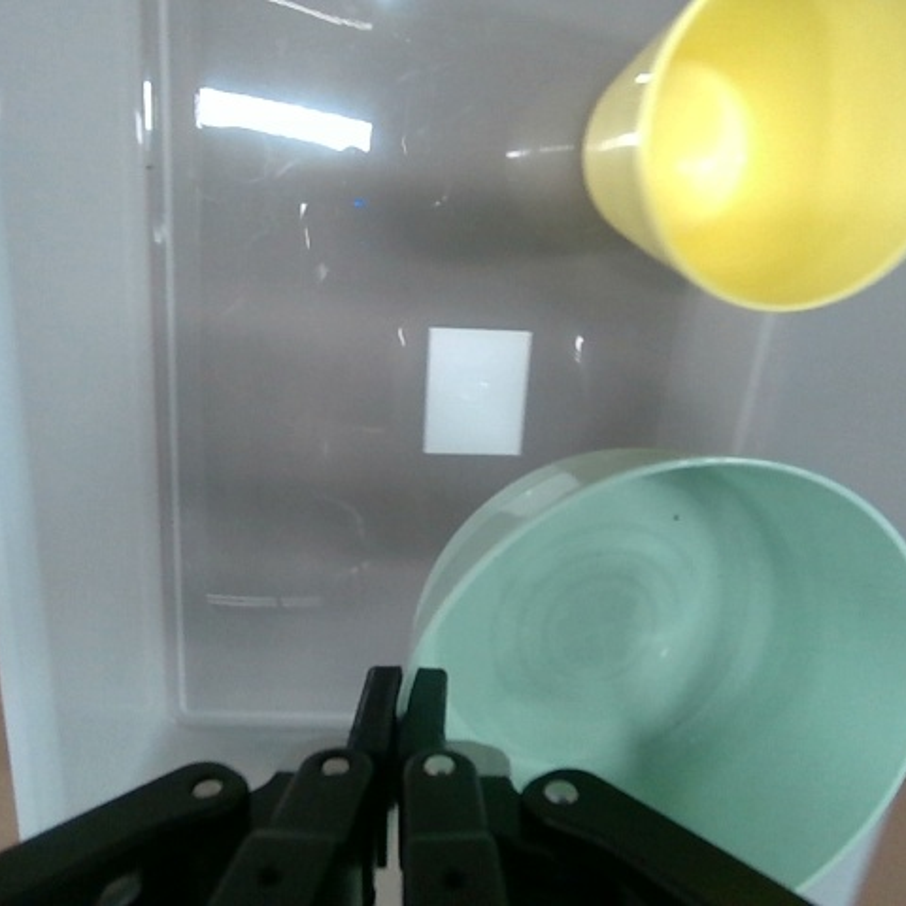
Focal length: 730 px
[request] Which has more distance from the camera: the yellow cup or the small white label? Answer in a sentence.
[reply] The small white label lies farther out.
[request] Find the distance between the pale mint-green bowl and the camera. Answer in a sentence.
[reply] That's 202 millimetres.
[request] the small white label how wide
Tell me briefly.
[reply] Maybe 36 millimetres.
